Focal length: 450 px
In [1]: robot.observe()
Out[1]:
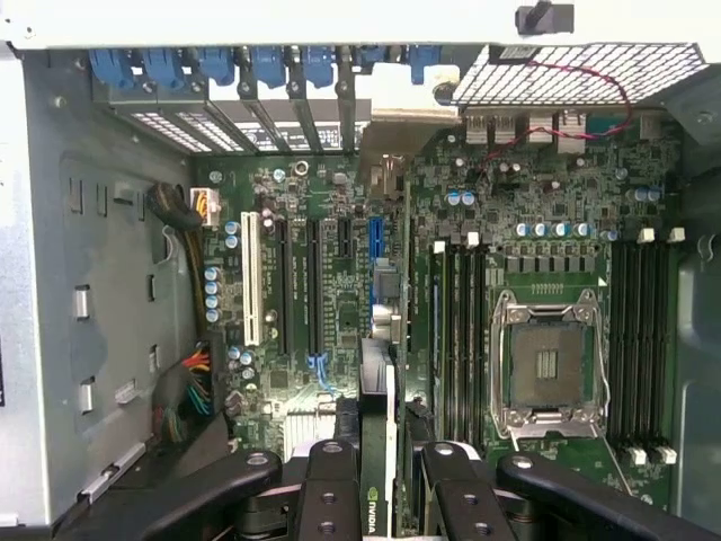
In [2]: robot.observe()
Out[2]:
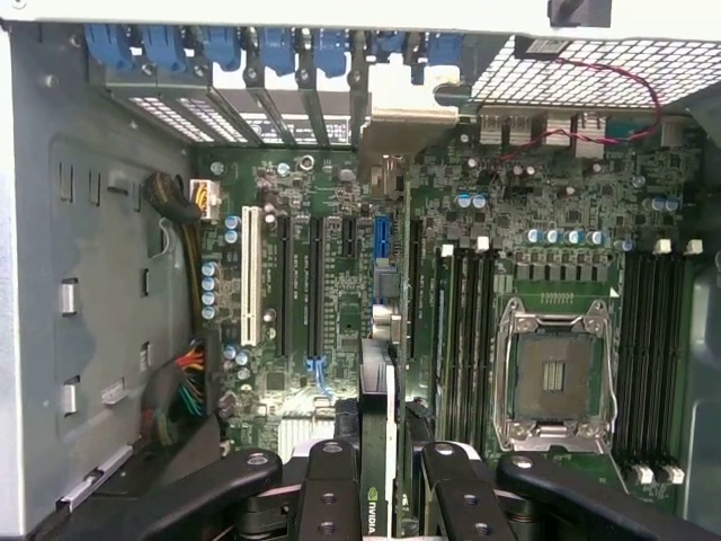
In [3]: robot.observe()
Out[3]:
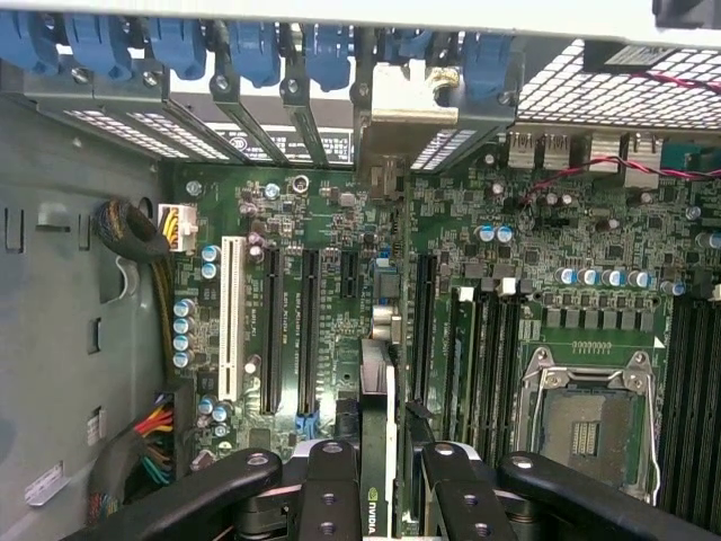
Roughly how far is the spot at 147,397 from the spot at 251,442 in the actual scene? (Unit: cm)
About 6.1 cm
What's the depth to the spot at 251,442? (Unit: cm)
About 24.4 cm
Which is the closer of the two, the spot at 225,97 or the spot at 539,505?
The spot at 539,505
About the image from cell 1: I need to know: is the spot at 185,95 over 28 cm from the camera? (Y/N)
N
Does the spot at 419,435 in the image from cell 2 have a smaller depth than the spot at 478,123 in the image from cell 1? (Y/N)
Y
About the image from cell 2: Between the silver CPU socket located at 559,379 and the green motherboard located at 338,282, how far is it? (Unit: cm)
About 15.8 cm
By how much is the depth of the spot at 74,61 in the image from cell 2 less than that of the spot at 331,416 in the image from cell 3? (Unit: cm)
8.2 cm
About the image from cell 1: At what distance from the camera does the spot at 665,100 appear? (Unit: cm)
About 24.3 cm
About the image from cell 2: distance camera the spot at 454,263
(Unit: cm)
About 28.1 cm
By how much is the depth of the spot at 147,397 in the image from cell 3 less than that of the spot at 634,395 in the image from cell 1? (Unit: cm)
7.5 cm
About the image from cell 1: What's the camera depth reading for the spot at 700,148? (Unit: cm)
About 27.5 cm
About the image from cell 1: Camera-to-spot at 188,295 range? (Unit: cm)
About 28.6 cm
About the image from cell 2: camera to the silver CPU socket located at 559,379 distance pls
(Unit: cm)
About 29.0 cm
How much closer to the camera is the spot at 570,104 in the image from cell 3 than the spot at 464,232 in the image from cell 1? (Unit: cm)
12.0 cm
